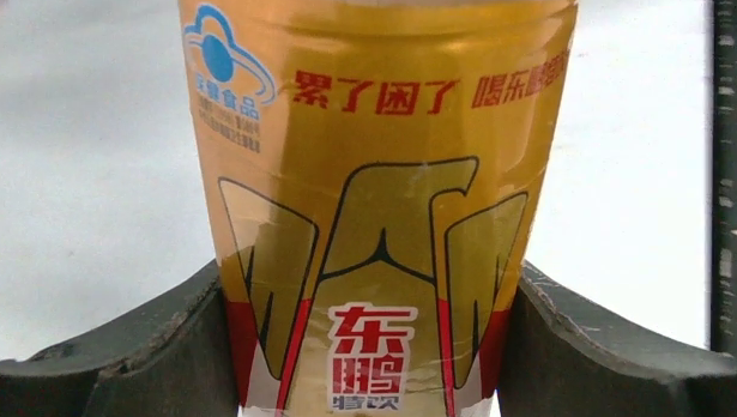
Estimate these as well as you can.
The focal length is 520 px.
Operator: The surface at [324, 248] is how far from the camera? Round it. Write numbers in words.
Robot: three inches
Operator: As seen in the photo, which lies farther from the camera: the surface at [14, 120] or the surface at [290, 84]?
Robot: the surface at [14, 120]
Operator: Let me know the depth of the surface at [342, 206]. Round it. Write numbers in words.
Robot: three inches
